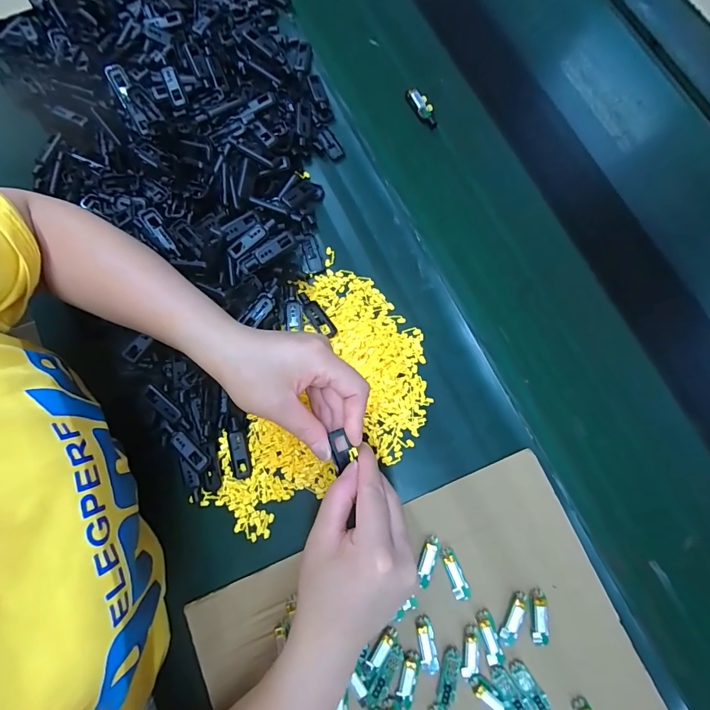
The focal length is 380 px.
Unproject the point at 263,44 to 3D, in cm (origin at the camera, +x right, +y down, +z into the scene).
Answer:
(-10.5, -35.5, 43.6)

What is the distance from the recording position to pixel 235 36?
0.440 m

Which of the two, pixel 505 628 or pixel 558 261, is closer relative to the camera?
pixel 505 628

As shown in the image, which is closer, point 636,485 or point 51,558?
point 51,558

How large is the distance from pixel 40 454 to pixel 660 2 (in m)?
0.847

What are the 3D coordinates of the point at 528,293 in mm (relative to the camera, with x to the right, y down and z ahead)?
(187, -67, 412)

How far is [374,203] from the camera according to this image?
0.428m

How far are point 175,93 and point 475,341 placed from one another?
1.356 ft

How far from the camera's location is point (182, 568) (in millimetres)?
346

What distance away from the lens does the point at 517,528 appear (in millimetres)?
355

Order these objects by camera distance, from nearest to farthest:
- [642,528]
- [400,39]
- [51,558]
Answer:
[51,558]
[642,528]
[400,39]

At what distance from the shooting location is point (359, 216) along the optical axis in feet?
1.378

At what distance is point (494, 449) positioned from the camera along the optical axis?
36.6 centimetres

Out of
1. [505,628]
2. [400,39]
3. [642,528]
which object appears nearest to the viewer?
[505,628]

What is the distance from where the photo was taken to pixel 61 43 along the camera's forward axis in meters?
0.447

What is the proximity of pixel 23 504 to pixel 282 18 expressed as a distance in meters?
0.572

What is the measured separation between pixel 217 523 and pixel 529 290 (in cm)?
39.4

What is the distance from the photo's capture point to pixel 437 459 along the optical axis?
36.5 centimetres

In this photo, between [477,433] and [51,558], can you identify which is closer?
[51,558]

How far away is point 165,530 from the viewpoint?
35.2 centimetres

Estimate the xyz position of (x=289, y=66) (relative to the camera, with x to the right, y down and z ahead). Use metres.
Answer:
(-0.076, -0.335, 0.443)

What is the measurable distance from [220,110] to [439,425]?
401mm

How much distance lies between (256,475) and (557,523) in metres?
0.284
